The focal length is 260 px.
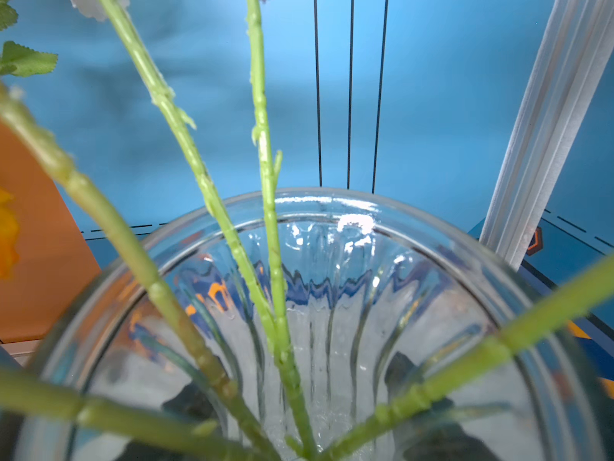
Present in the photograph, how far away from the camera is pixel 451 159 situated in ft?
1.124

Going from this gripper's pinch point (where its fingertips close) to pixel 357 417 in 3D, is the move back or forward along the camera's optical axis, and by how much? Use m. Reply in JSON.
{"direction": "back", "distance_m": 0.028}

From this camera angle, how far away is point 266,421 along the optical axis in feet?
0.219

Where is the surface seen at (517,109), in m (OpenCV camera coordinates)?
(0.262, -0.141, 0.317)

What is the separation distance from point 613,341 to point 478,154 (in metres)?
0.237

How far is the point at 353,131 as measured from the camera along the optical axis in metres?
0.313

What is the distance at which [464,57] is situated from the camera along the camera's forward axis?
283 millimetres

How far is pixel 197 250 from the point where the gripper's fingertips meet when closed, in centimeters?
5.6

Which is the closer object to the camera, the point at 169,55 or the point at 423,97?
the point at 169,55

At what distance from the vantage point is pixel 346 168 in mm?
335

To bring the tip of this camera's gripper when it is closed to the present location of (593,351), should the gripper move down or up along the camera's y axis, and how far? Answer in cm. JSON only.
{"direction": "down", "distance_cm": 8.2}

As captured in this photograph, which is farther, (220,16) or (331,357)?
(220,16)

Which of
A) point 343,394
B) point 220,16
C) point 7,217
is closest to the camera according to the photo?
point 343,394

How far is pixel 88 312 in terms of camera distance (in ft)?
0.222

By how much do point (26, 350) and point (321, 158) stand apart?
0.505 meters

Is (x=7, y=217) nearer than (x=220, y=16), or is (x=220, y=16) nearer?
(x=220, y=16)

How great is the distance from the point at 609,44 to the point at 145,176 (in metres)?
0.511

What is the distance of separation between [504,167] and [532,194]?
1.83 inches

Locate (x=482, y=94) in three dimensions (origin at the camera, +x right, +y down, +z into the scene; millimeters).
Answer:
(210, -153, 304)

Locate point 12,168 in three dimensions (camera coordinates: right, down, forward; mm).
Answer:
(-339, -67, 296)

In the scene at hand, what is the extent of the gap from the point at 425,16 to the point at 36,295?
0.613m

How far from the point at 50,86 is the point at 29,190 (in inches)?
4.99

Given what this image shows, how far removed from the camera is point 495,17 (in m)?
0.267

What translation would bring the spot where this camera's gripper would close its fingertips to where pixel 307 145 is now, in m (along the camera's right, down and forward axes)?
(0.001, -0.146, 0.220)

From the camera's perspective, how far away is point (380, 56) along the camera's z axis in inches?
10.84

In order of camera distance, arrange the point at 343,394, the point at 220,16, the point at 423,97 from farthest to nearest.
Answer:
the point at 423,97, the point at 220,16, the point at 343,394

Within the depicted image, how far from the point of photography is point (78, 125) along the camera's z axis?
28.2 centimetres
